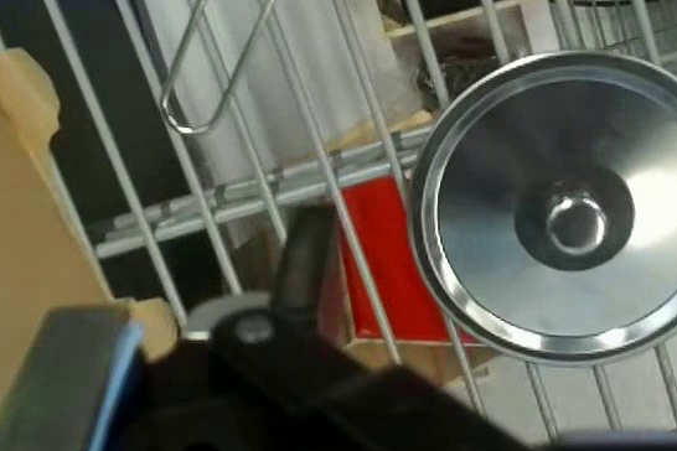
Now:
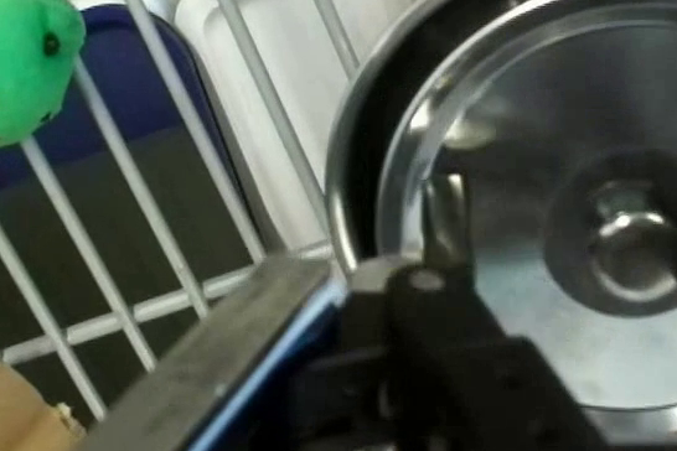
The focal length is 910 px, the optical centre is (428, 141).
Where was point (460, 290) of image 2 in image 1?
on the gripper
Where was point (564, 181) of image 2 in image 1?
moved
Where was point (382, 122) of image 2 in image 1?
moved
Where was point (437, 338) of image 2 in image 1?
on the gripper
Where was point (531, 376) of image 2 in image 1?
on the gripper
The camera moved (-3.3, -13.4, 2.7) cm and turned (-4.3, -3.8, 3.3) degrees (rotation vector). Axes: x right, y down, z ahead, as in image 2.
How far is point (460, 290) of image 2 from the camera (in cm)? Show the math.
Same point in image 1: it moves with the camera, so can't triangulate
Depth by eye ≈ 12.1 cm
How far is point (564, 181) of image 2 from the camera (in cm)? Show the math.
Same point in image 1: it moved, so can't triangulate
Depth by eye ≈ 17.7 cm
